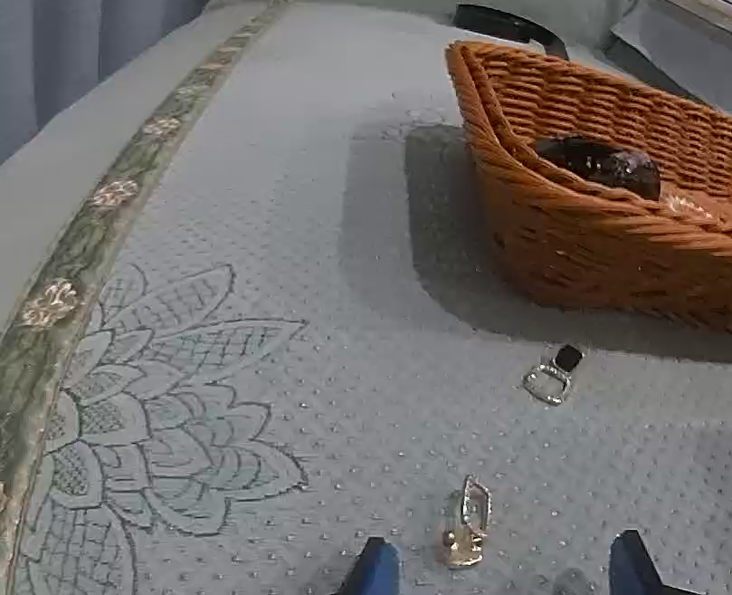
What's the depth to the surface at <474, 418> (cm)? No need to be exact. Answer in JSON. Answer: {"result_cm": 16}
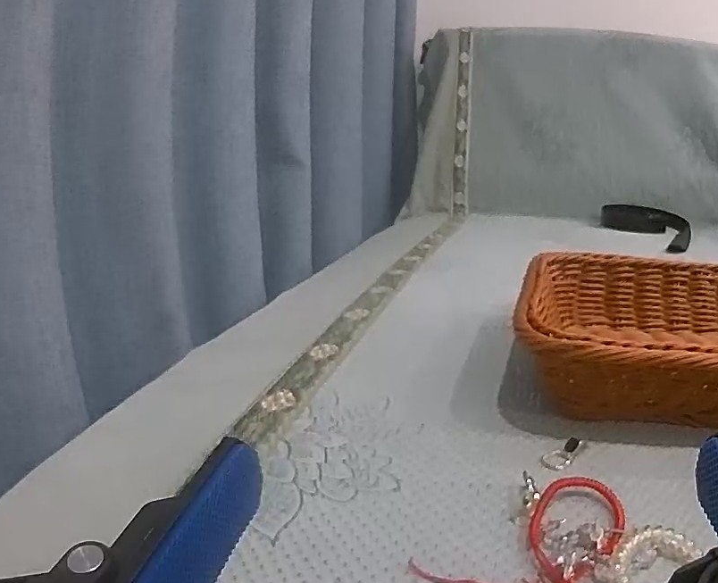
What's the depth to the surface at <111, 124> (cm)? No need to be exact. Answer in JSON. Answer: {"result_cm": 47}
